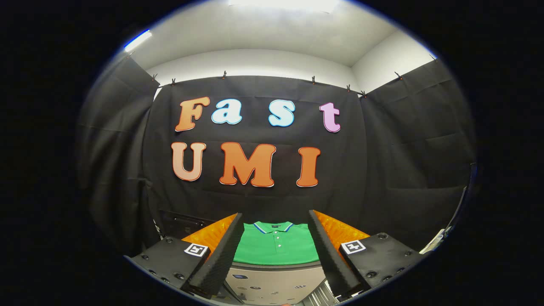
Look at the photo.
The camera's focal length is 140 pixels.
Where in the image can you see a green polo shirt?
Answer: column 276, row 248
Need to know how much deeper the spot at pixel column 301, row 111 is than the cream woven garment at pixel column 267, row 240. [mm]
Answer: Can't see any cream woven garment.
